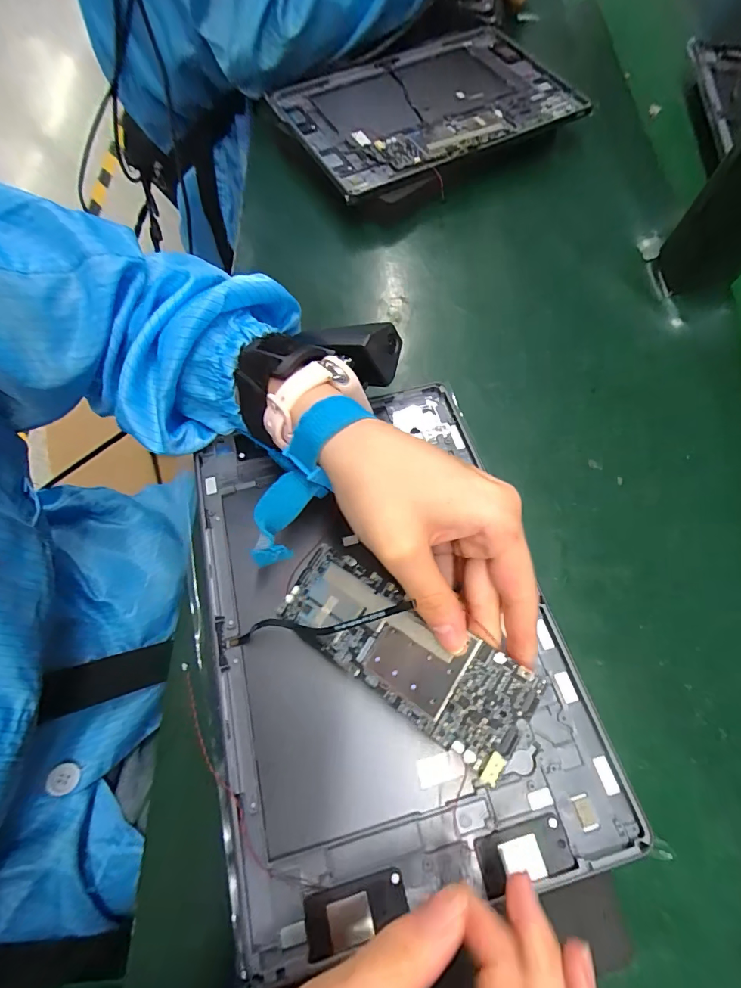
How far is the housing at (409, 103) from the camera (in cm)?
39.9
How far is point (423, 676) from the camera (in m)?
0.196
